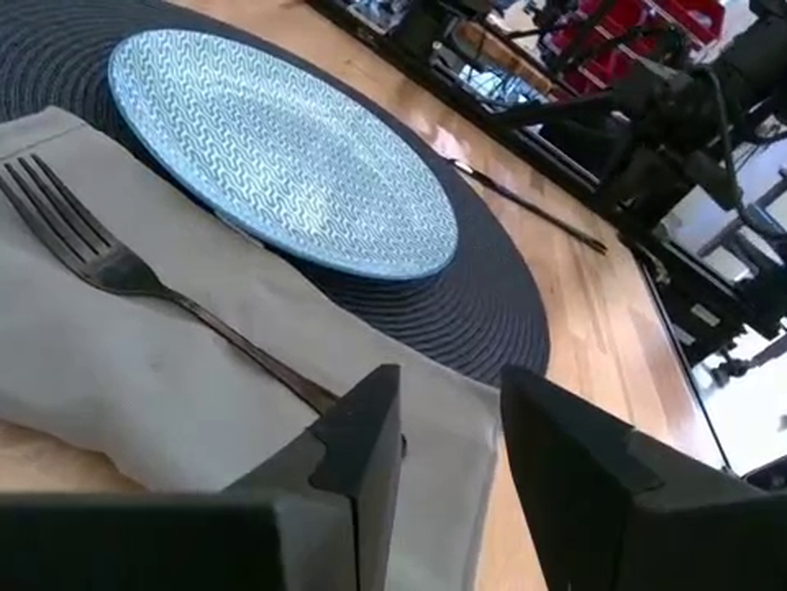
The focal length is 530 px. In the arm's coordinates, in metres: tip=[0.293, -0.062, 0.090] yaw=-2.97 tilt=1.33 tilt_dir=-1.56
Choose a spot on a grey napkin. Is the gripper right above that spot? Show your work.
Grey napkin: at (87, 363)
Going straight down, the gripper lands at: (273, 571)
Error right in the image ≈ -0.075 m
Error up in the image ≈ 0.042 m
Image right, in the arm's axes = (cos(yaw), sin(yaw)) = (cos(-2.97), sin(-2.97)) = (-0.985, -0.171)
Image up, in the arm's axes = (-sin(yaw), cos(yaw)) = (0.171, -0.985)
Move = error right · image right + error up · image up = -0.075 · (-0.985, -0.171) + 0.042 · (0.171, -0.985) = (0.081, -0.029) m
Goal = tip + move = (0.293, -0.062) + (0.081, -0.029) = (0.374, -0.091) m
Length of the move = √(0.081² + (-0.029)²) = 0.086 m
Lined up (within 0.02 m)? 0.086 ≥ 0.02, so no
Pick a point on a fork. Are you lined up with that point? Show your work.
Fork: at (58, 219)
Going straight down, the gripper lands at: (273, 571)
Error right in the image ≈ -0.110 m
Error up in the image ≈ 0.092 m
Image right, in the arm's axes = (cos(yaw), sin(yaw)) = (cos(-2.97), sin(-2.97)) = (-0.985, -0.171)
Image up, in the arm's axes = (-sin(yaw), cos(yaw)) = (0.171, -0.985)
Move = error right · image right + error up · image up = -0.110 · (-0.985, -0.171) + 0.092 · (0.171, -0.985) = (0.124, -0.072) m
Goal = tip + move = (0.293, -0.062) + (0.124, -0.072) = (0.417, -0.134) m
Length of the move = √(0.124² + (-0.072)²) = 0.143 m
Lined up (within 0.02 m)? 0.143 ≥ 0.02, so no
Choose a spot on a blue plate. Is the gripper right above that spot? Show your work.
Blue plate: at (277, 148)
Going straight down, the gripper lands at: (273, 571)
Error right in the image ≈ -0.055 m
Error up in the image ≈ 0.225 m
Image right, in the arm's axes = (cos(yaw), sin(yaw)) = (cos(-2.97), sin(-2.97)) = (-0.985, -0.171)
Image up, in the arm's axes = (-sin(yaw), cos(yaw)) = (0.171, -0.985)
Move = error right · image right + error up · image up = -0.055 · (-0.985, -0.171) + 0.225 · (0.171, -0.985) = (0.093, -0.212) m
Goal = tip + move = (0.293, -0.062) + (0.093, -0.212) = (0.386, -0.274) m
Length of the move = √(0.093² + (-0.212)²) = 0.232 m
Lined up (within 0.02 m)? 0.232 ≥ 0.02, so no
